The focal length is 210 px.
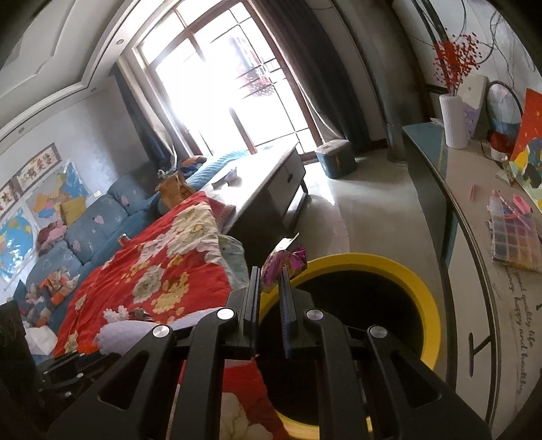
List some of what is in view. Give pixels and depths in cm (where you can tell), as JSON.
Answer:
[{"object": "crumpled purple foil wrapper", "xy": [283, 262], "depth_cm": 11.5}, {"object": "glass-topped counter", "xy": [474, 210]}, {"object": "coffee table", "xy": [264, 176], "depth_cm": 110.5}]

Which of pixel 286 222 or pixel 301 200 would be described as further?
pixel 301 200

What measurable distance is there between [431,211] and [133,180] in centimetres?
333.9

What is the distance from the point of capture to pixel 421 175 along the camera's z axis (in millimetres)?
685

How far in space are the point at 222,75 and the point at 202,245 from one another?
2412 millimetres

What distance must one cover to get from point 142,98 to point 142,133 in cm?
52.3

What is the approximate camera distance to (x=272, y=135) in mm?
2313

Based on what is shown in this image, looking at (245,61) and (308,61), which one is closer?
(308,61)

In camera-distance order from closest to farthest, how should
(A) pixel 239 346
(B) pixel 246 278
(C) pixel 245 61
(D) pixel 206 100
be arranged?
1. (A) pixel 239 346
2. (B) pixel 246 278
3. (C) pixel 245 61
4. (D) pixel 206 100

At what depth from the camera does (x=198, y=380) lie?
44mm

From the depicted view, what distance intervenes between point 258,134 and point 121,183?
6.879 feet

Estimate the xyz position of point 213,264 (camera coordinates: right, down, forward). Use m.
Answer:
(-0.097, 0.072, 0.348)

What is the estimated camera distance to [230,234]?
785 millimetres

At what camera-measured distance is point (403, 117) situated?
3.808 ft

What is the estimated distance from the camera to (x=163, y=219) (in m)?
0.74

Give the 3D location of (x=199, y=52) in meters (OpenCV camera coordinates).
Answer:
(-0.821, -2.004, 1.716)

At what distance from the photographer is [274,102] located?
79.75 inches

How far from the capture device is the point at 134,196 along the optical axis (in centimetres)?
250.0
